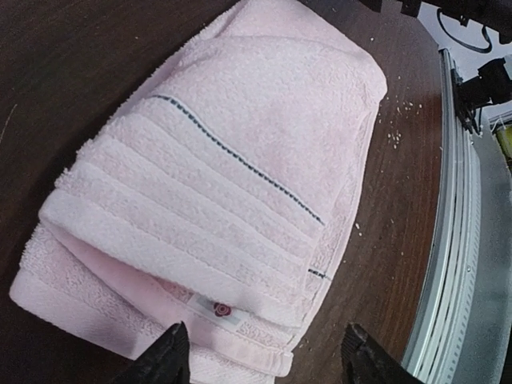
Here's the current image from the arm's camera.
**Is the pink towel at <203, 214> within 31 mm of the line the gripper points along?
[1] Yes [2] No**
[2] No

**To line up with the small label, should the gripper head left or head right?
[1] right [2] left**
[2] left

